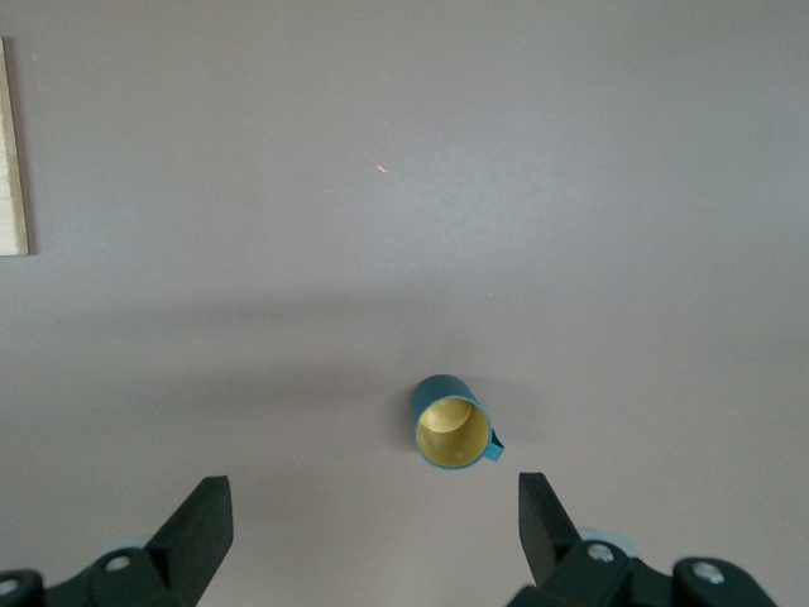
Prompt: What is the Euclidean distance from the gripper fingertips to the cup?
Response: 17.2 inches

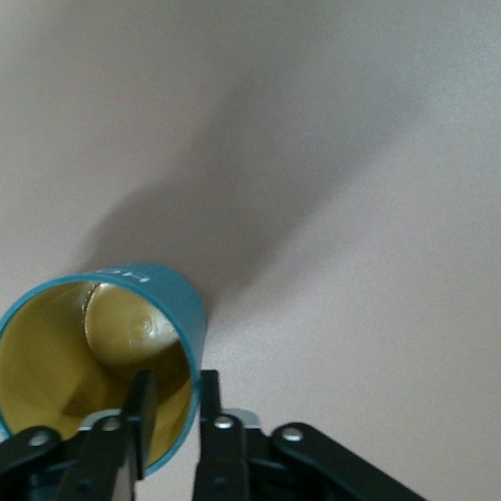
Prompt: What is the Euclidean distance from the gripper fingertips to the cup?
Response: 3.4 inches

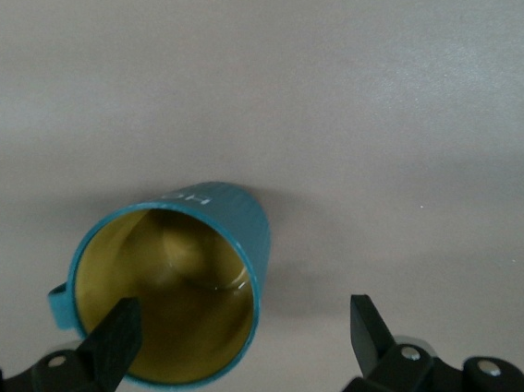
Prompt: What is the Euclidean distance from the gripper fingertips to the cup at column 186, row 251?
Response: 3.4 inches

